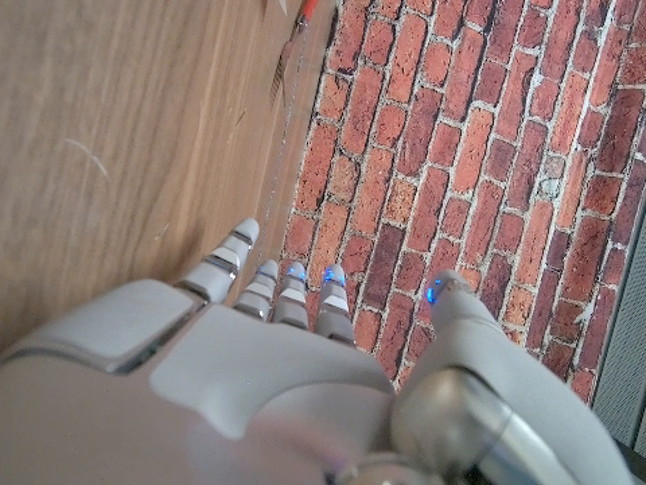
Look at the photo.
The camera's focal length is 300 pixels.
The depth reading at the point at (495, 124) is 70.6 cm.
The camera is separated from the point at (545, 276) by 73.3 cm.
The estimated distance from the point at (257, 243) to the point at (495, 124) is 63.3 cm.
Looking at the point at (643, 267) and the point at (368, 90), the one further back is the point at (643, 267).
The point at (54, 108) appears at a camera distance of 7.7 cm.
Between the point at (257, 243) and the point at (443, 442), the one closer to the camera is the point at (443, 442).
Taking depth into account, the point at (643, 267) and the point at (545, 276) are 96.9 cm apart.
